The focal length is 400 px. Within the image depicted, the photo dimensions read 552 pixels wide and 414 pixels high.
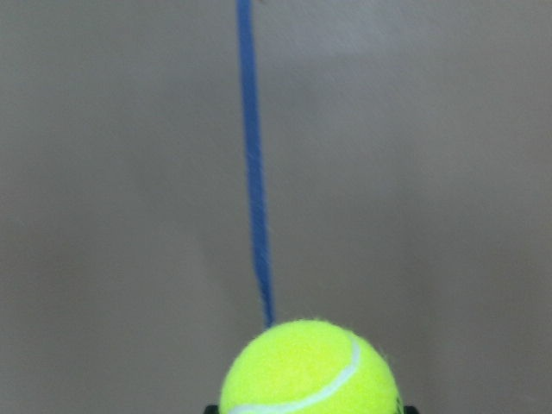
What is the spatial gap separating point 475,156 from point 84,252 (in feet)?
0.771

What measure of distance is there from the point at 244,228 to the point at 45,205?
0.398ft

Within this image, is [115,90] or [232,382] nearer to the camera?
[232,382]

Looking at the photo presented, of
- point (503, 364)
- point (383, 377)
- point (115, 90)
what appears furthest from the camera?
point (115, 90)

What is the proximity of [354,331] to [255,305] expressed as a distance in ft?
0.190

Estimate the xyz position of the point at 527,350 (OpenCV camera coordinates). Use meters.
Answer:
(0.140, 0.081, 0.220)

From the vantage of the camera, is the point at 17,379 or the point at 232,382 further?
the point at 17,379

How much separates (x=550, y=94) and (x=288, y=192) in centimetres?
16.2

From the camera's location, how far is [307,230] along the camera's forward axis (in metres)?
0.229

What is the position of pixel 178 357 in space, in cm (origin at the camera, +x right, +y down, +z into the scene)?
(-5.7, 8.8, 23.1)

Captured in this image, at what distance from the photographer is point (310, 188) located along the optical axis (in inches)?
9.10

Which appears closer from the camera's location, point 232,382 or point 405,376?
point 232,382

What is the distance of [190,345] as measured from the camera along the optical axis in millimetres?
231

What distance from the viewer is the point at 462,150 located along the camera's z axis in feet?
0.751

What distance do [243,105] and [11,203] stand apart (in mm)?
152

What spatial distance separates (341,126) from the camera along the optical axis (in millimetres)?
233

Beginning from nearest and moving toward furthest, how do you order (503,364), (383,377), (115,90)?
(383,377)
(503,364)
(115,90)

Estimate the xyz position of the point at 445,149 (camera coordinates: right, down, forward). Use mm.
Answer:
(98, -32, 229)

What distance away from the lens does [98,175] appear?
238mm

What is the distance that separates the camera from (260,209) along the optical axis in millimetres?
231

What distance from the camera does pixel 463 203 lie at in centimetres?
22.7

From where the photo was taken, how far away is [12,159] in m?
0.241

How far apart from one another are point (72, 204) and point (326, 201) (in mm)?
151
